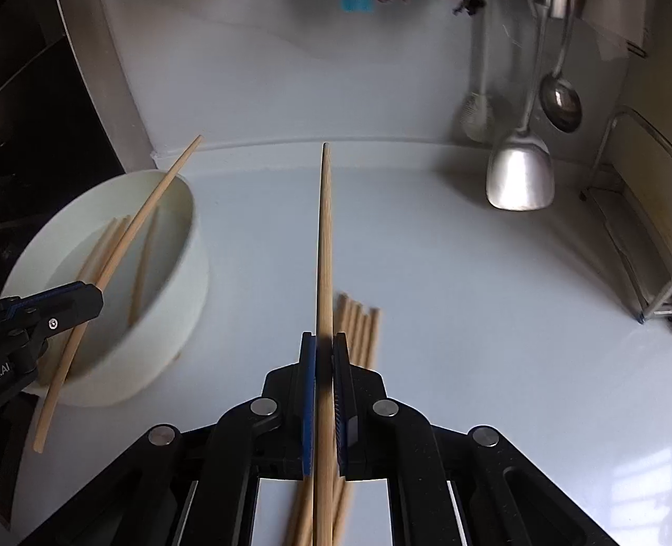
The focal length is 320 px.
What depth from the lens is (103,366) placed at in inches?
6.80

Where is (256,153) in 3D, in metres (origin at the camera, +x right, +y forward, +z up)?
(-0.111, 0.420, 0.167)

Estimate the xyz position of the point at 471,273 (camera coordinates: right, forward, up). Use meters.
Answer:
(0.133, 0.297, 0.000)

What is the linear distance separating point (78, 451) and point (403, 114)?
52.0 centimetres

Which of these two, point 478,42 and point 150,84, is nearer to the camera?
point 478,42

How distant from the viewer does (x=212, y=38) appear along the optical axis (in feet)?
0.973

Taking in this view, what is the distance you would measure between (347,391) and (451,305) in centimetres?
21.8

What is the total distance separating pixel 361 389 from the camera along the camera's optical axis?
0.086 m

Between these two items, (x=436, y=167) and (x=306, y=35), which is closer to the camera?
(x=306, y=35)

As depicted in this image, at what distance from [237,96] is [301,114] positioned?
90 millimetres

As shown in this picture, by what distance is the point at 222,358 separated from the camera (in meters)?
0.258

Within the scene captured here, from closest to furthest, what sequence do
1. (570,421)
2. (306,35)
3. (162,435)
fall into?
(162,435)
(570,421)
(306,35)

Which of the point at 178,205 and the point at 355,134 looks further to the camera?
the point at 355,134

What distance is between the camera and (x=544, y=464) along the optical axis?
0.178 m

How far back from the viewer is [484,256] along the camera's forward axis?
1.015ft

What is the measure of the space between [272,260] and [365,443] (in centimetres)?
27.1

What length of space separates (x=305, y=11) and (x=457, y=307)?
0.352 meters

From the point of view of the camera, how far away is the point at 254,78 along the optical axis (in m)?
0.343

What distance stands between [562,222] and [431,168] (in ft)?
0.631

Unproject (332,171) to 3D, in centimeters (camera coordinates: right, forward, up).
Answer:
(-0.5, 41.7, 13.5)

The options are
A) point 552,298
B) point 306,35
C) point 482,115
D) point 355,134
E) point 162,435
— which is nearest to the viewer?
point 162,435

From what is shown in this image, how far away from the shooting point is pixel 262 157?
42.3 centimetres

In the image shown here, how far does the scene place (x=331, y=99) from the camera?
0.362m
